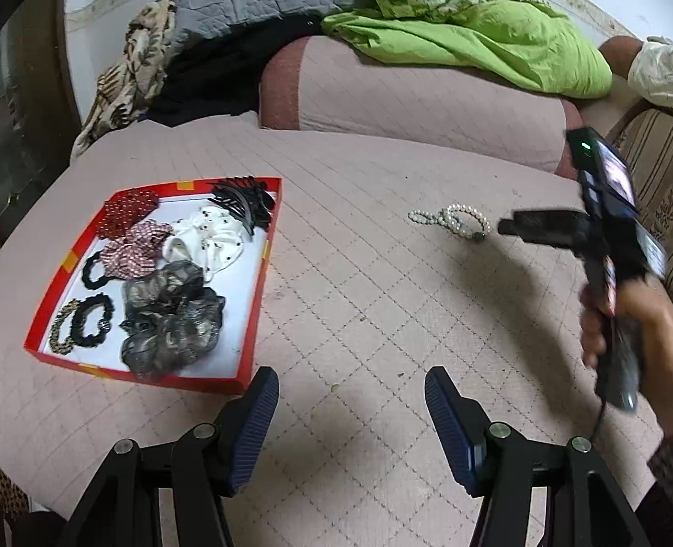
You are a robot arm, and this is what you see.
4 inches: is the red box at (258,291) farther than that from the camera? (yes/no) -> Yes.
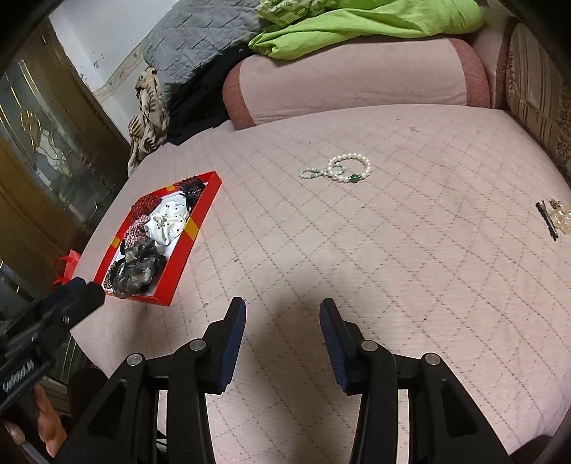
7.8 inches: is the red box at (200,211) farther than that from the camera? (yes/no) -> Yes.
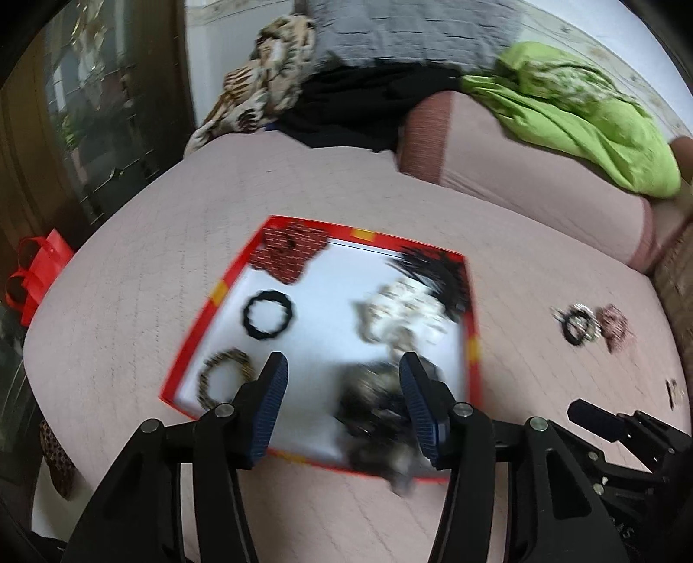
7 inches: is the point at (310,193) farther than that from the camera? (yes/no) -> Yes.
